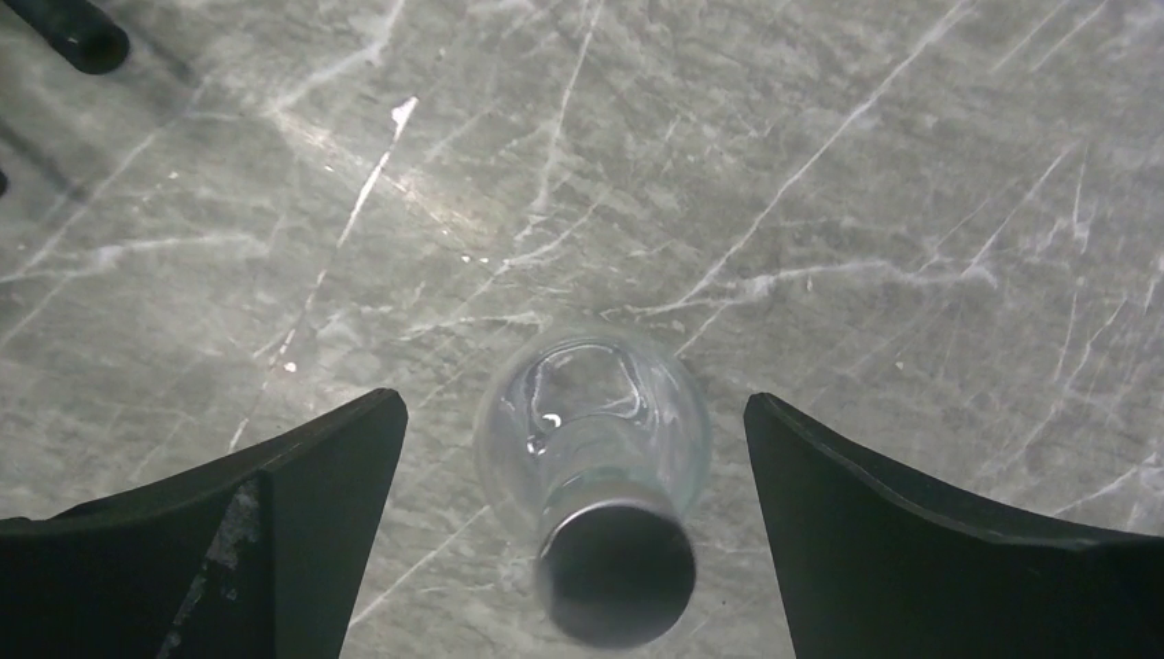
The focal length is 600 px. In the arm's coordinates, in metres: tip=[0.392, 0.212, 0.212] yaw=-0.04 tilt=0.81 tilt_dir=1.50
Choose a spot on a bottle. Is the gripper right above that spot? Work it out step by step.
Bottle: at (617, 541)
Where the gripper would land: (572, 335)
Offset right in the picture ≈ 0.010 m
Offset up in the picture ≈ -0.022 m
Picture right, in the arm's axes = (cos(yaw), sin(yaw)) = (cos(-0.04), sin(-0.04)) = (0.999, -0.040)
Picture up, in the arm's axes = (-sin(yaw), cos(yaw)) = (0.040, 0.999)
Move = offset right * picture right + offset up * picture up = 0.010 * (0.999, -0.040) + (-0.022) * (0.040, 0.999) = (0.009, -0.022) m
Goal = tip + move = (0.392, 0.212) + (0.009, -0.022) = (0.401, 0.190) m
Length of the move = sqrt(0.009^2 + (-0.022)^2) = 0.024 m
Lined up (within 0.02 m)? 0.024 >= 0.02, so no
